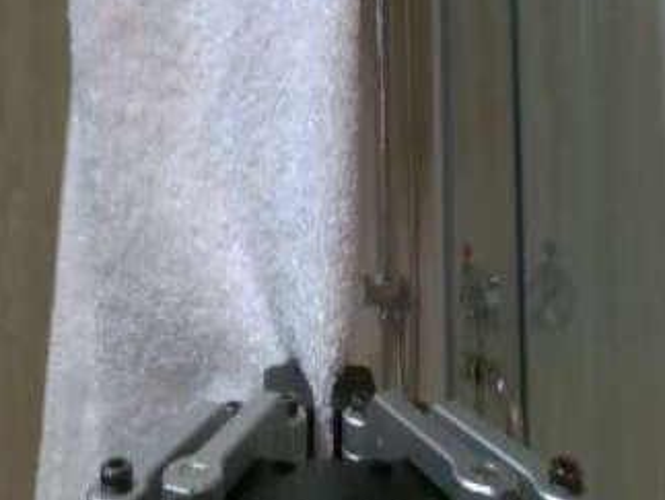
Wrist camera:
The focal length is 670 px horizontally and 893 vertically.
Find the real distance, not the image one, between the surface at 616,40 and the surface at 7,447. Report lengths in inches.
40.0 inches
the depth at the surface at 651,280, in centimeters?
83.3 centimeters
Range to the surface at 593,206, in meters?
0.893 meters
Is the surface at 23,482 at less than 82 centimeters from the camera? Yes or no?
no
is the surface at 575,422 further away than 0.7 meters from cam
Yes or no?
yes
